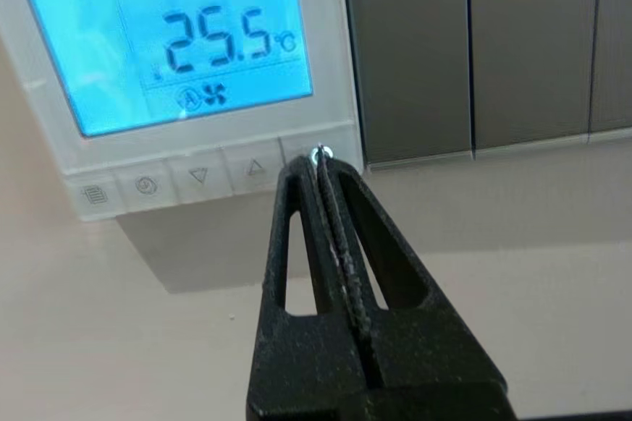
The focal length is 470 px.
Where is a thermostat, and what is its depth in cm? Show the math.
Pixel: (176, 32)
Opposite edges: (19, 79), (349, 41)
Span in pixels = sqrt((349 - 19)^2 + (79 - 41)^2) = 332 px
Actual span: about 8.3 cm
Distance from the camera = focal length * actual span / span in pixels = 470 * 8.3 / 332 = 11.8 cm
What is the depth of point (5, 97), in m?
0.137
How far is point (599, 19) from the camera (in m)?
0.107
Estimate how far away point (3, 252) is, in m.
0.164
